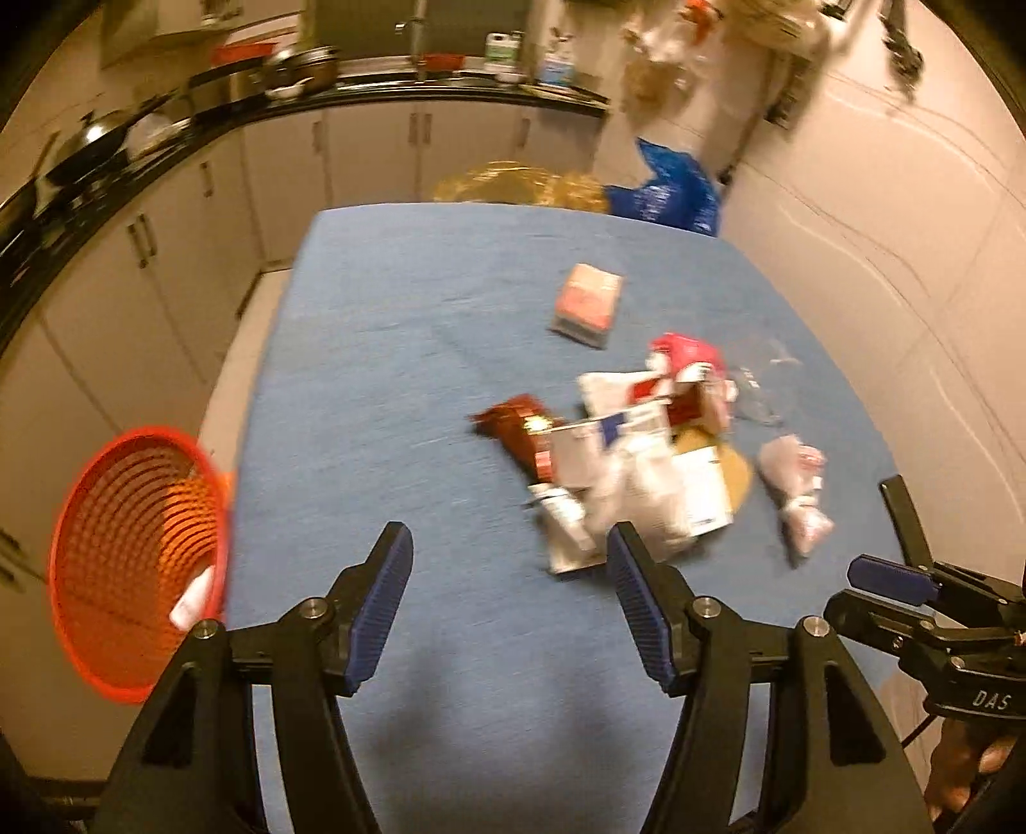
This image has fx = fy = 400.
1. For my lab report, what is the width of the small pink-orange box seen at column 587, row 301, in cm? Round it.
Roughly 5 cm.
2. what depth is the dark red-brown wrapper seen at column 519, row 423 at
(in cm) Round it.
24 cm or so.
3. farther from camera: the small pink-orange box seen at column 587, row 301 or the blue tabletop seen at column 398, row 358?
The farther one is the small pink-orange box.
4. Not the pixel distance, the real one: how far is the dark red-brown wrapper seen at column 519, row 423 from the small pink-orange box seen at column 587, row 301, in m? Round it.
It's about 0.17 m.
